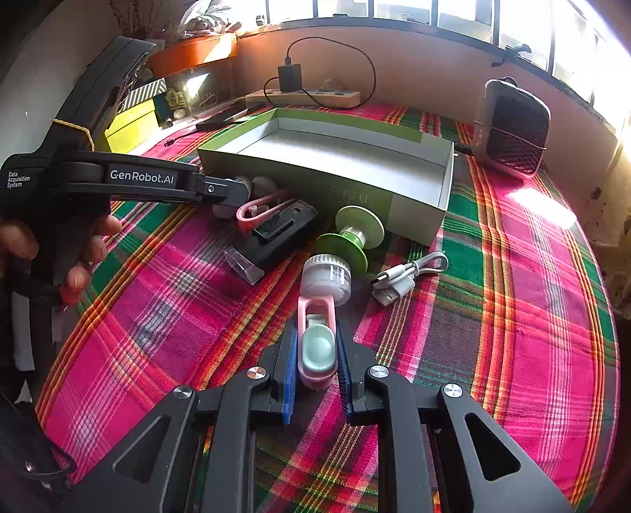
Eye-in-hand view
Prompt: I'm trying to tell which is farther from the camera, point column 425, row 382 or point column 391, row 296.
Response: Point column 391, row 296

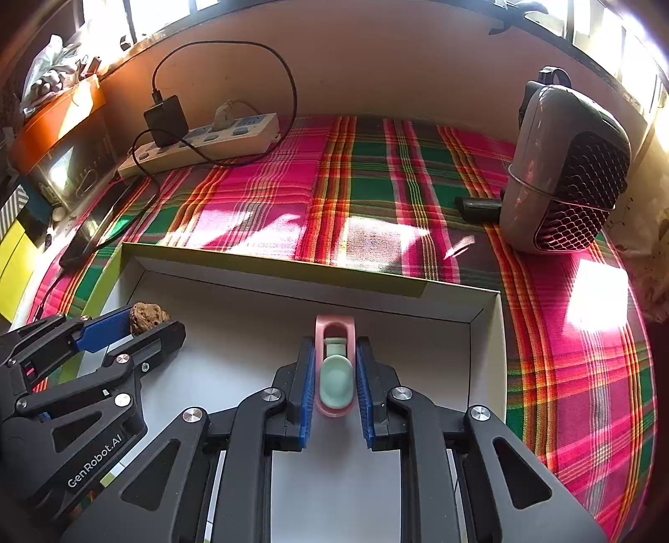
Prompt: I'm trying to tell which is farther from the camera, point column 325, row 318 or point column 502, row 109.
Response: Point column 502, row 109

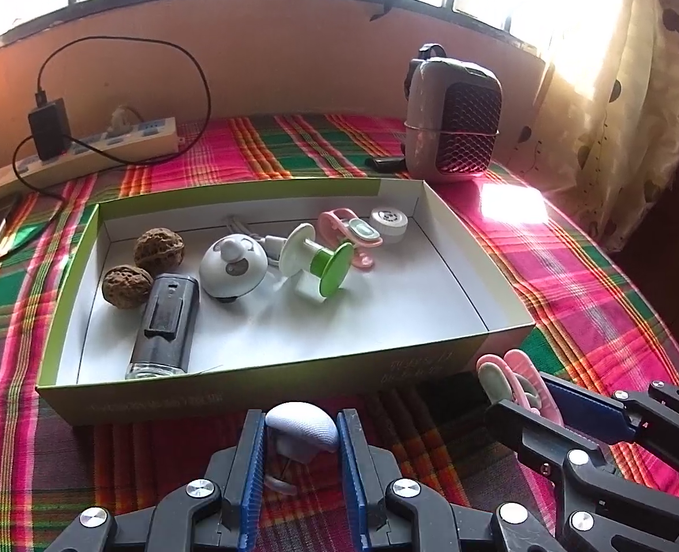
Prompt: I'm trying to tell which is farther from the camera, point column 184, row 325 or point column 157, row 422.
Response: Point column 184, row 325

